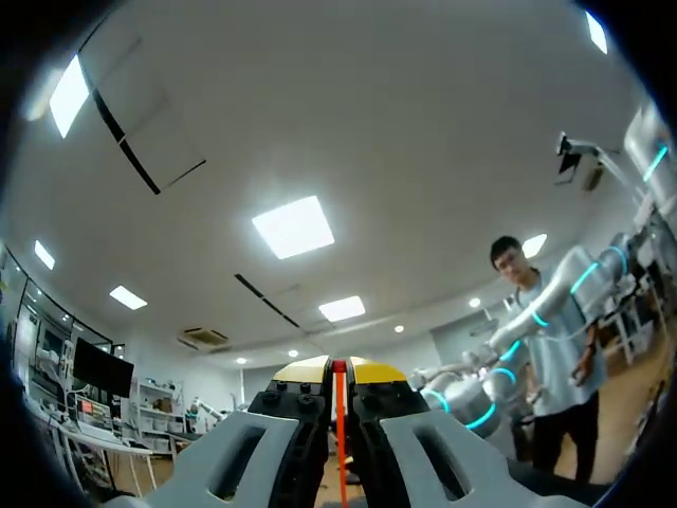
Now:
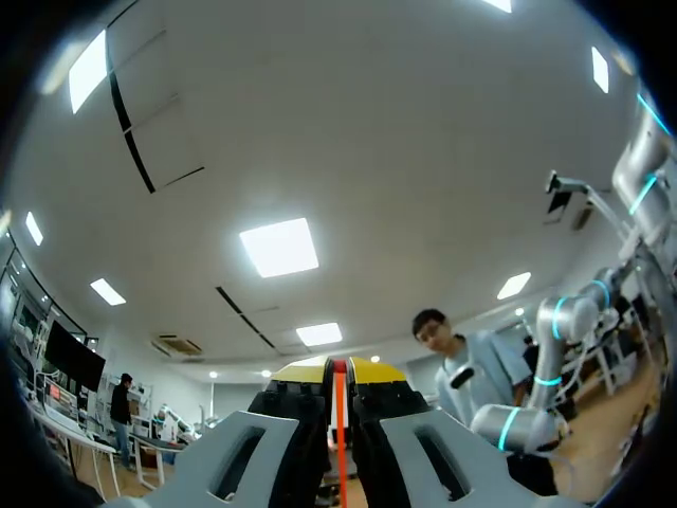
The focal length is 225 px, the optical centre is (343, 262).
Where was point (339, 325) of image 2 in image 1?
[361, 298]
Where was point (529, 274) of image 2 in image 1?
[545, 236]
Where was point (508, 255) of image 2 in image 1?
[523, 217]
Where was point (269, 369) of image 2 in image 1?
[295, 349]
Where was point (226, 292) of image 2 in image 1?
[245, 278]
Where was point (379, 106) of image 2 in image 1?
[376, 76]
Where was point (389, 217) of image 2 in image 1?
[400, 186]
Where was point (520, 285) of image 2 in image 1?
[537, 247]
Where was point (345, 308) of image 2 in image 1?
[365, 281]
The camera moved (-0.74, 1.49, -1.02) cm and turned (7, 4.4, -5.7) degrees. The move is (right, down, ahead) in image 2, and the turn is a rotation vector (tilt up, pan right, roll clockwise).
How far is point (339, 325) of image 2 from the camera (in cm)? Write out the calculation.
Match in image 1: (361, 298)
Lens distortion: small
Without the rotation = (361, 298) rotated by (-7, -4.4, 5.7) degrees = (339, 328)
Shift in y = 328 − 325 = 3 px, too small to triangulate
Estimated depth ≈ 318.7 cm
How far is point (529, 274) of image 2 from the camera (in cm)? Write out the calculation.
Match in image 1: (545, 236)
Lens distortion: too large to triangulate
Estimated depth ≈ 337.4 cm
